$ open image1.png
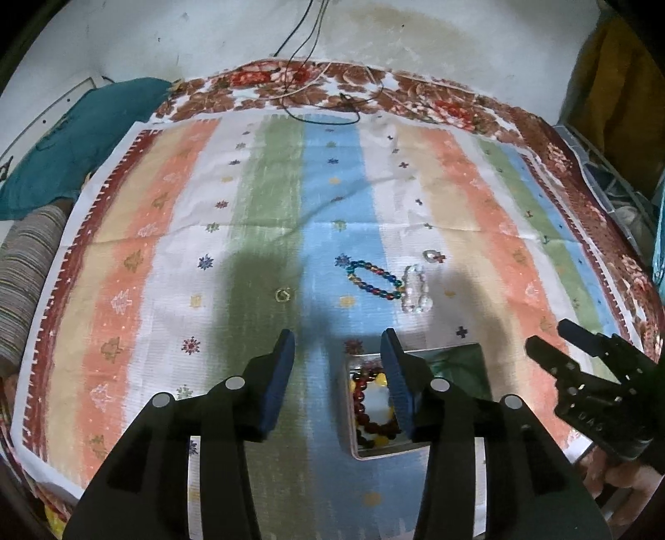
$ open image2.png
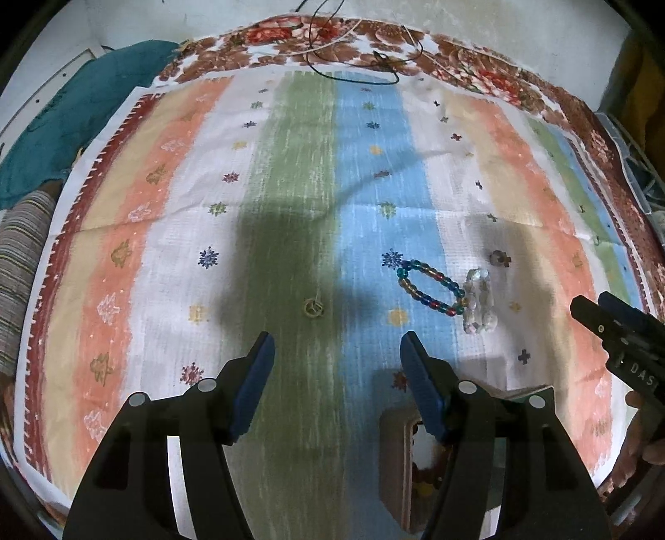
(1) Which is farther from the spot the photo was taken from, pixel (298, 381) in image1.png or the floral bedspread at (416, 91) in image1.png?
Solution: I think the floral bedspread at (416, 91) in image1.png.
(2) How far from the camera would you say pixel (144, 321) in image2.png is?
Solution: That's 20.0 cm.
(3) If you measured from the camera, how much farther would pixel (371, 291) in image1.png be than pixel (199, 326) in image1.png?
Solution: My estimate is 5.4 cm.
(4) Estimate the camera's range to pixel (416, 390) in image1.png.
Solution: 7.6 cm from the camera.
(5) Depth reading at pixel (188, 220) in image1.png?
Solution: 34.6 cm.
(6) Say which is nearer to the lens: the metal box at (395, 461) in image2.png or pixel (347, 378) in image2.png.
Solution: The metal box at (395, 461) in image2.png, I think.
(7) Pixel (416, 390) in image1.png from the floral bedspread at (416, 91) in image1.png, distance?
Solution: I get 91.3 cm.
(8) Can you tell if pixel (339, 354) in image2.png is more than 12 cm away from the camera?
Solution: yes
